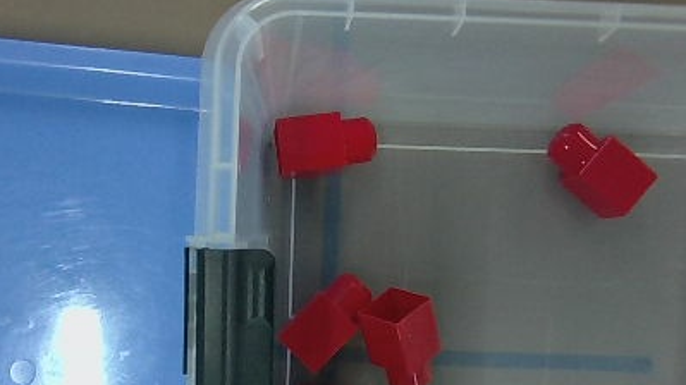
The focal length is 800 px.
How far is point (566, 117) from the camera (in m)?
0.467
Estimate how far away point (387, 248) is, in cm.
49.1
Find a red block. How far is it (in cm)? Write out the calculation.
Pixel: (602, 172)
Opposite edges: (558, 134), (636, 201)
Span in the image = sqrt((636 - 558)^2 + (201 - 134)^2) = 103 px
Real span ≈ 5.9 cm
Distance = focal length * real span / span in the image = 800 * 5.9 / 103 = 45.8 cm
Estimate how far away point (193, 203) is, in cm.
49.1
